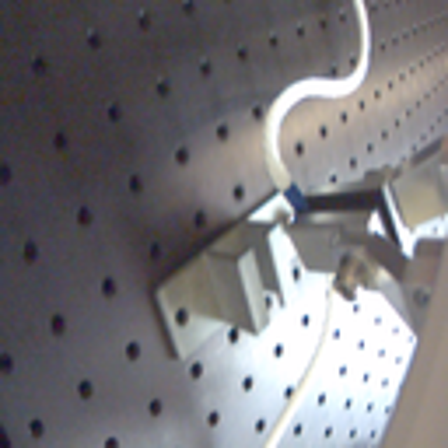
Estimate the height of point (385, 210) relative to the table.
0.088 m
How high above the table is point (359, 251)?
0.089 m
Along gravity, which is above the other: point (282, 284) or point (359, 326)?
point (282, 284)
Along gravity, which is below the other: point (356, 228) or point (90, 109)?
point (90, 109)
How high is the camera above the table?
0.149 m
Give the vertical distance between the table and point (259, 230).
0.019 m
